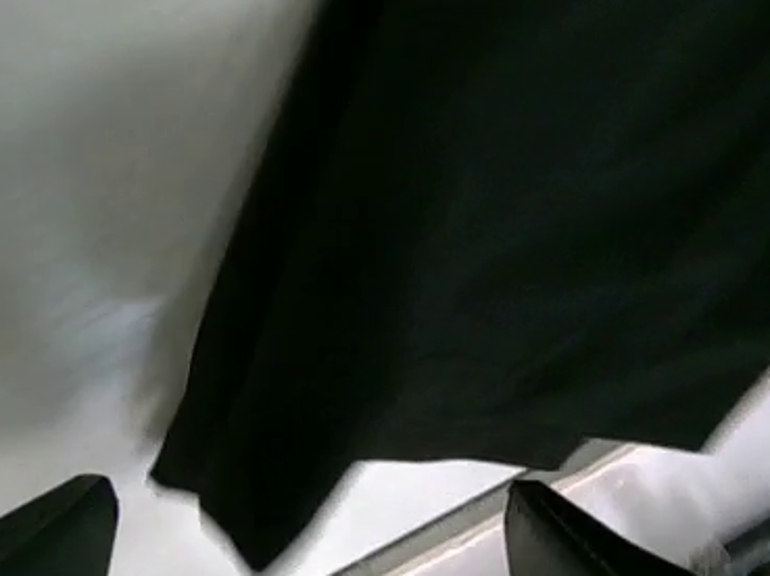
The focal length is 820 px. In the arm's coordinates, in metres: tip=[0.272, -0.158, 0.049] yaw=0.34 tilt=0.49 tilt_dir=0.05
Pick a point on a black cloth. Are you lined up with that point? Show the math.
Black cloth: at (581, 168)
Where the gripper would land: (277, 444)
Gap right in the picture ≈ 0.069 m
Gap up in the picture ≈ 0.032 m
Picture right, in the arm's axes = (cos(yaw), sin(yaw)) = (cos(0.34), sin(0.34)) = (0.943, 0.333)
Picture up, in the arm's axes = (-sin(yaw), cos(yaw)) = (-0.333, 0.943)
Move = gap right × picture right + gap up × picture up = 0.069 × (0.943, 0.333) + 0.032 × (-0.333, 0.943) = (0.054, 0.053) m
Goal = tip + move = (0.272, -0.158) + (0.054, 0.053) = (0.326, -0.105) m
Length of the move = √(0.054² + 0.053²) = 0.076 m
Lined up (within 0.02 m)? 0.076 ≥ 0.02, so no
